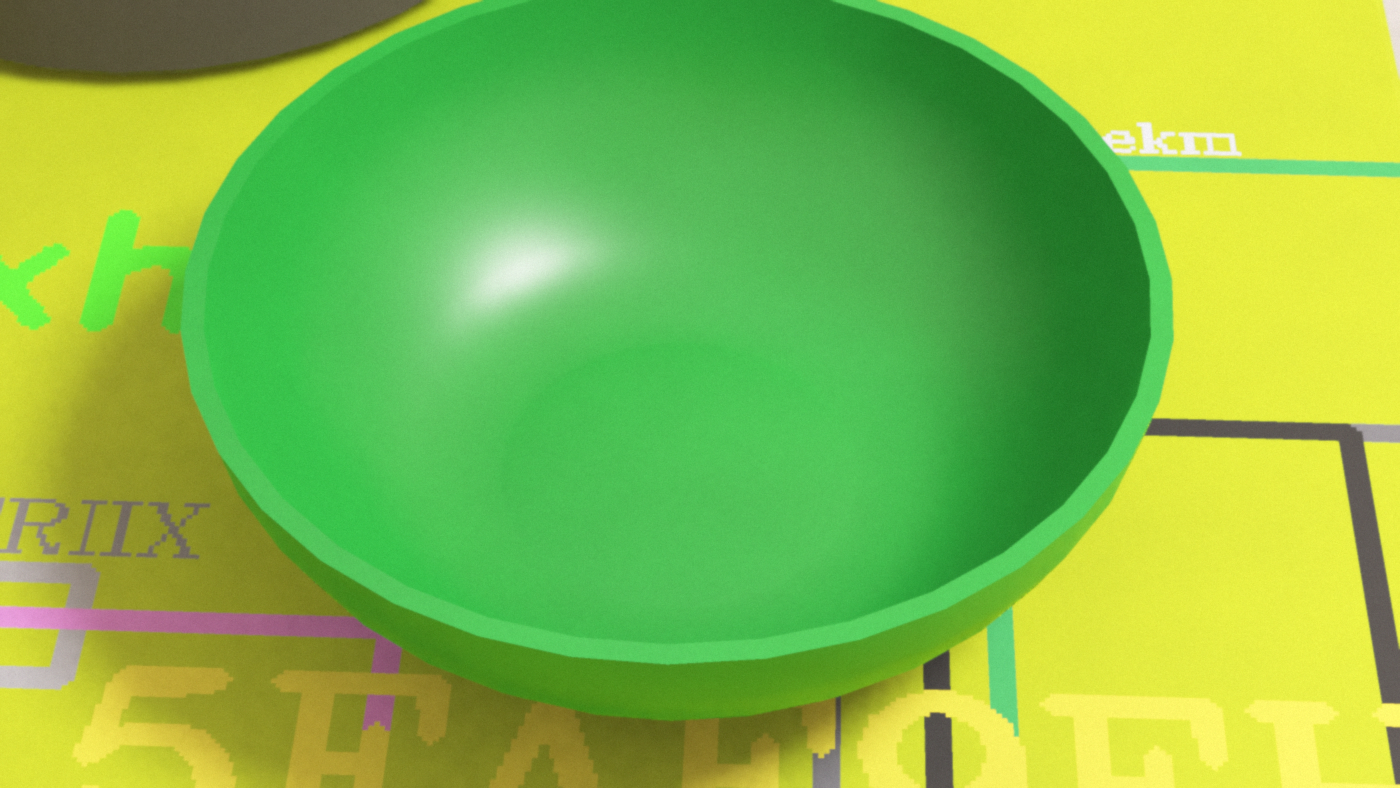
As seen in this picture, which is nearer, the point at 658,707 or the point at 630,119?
the point at 658,707

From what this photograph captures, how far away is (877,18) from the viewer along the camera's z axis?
0.410 m

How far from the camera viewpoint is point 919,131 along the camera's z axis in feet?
1.358

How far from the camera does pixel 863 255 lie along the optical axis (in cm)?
41.9

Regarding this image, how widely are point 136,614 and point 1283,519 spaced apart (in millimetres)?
163

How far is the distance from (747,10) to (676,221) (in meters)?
0.034

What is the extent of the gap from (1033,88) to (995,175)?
1.5 cm

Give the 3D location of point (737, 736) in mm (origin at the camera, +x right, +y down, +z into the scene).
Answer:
(5, 46, 371)

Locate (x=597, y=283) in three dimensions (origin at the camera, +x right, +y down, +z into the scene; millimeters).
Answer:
(-16, -17, 422)

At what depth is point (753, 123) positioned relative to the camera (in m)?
0.423

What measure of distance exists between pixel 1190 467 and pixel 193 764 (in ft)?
0.487

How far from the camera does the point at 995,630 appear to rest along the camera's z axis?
38.4 centimetres

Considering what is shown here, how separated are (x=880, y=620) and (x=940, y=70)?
0.109 m

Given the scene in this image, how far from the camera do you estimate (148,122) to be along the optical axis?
0.458 m

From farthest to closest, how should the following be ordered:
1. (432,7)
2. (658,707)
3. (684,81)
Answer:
1. (432,7)
2. (684,81)
3. (658,707)

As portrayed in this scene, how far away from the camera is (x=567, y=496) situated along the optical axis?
1.297ft

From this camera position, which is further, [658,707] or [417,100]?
[417,100]

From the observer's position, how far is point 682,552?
38.8cm

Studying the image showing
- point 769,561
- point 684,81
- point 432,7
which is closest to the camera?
point 769,561

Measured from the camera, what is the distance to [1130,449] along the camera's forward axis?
13.74 inches

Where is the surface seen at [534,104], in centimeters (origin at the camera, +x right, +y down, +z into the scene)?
(-2.5, -4.4, 42.0)

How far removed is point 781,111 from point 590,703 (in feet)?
0.391

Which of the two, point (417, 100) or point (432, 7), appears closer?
point (417, 100)
